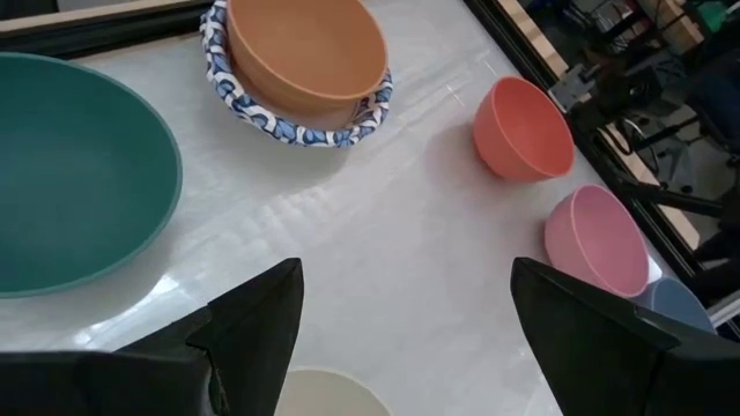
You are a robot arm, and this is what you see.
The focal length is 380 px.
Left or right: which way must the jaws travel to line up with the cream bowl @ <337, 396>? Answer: Left
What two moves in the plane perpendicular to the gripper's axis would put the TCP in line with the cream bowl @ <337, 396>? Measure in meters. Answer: 0.037 meters left, then 0.164 meters down
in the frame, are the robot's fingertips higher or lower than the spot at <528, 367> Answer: Higher
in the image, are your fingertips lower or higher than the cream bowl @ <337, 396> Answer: Higher
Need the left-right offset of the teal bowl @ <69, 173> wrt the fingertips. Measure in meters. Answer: 0.235 meters left
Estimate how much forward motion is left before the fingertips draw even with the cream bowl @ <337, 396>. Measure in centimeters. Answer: About 11.1 centimeters
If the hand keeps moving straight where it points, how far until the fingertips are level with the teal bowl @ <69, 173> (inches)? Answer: About 6.7 inches
